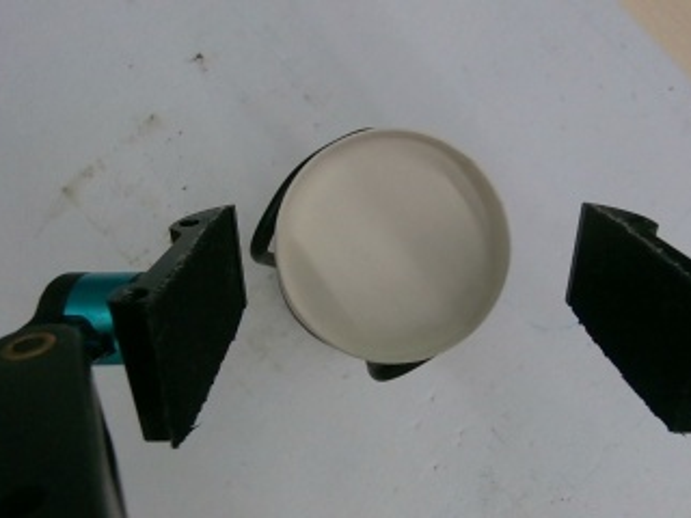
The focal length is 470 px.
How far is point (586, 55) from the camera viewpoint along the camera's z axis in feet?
1.012

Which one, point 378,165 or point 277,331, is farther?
point 277,331

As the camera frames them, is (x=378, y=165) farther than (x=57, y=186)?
No

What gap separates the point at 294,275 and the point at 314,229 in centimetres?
1.2

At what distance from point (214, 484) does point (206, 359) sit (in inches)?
9.07

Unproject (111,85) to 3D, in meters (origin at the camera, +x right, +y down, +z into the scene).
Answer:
(-0.149, -0.111, 0.304)

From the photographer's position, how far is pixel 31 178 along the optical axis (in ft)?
0.980

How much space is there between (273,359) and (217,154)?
5.27 inches

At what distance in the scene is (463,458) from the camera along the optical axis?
0.942ft

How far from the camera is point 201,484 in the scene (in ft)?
0.934

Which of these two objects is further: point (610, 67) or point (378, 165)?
point (610, 67)

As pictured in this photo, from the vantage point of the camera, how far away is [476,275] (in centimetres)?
11.7

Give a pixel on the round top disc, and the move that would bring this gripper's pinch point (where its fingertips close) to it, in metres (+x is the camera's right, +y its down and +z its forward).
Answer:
[394,244], offset (-0.002, -0.012, 0.005)

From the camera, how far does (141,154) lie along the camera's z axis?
301 millimetres

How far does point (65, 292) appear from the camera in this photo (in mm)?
87

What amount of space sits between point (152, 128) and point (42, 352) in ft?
0.871

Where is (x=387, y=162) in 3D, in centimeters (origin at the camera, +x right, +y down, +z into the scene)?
(1.1, -2.4, 11.8)

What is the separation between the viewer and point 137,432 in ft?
0.942
